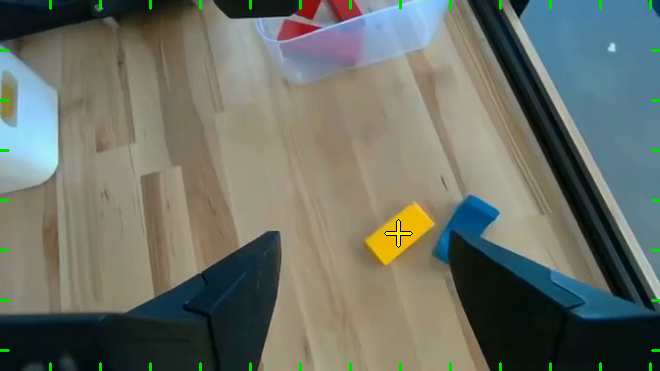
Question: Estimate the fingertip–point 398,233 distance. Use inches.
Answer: Roughly 8.2 inches.

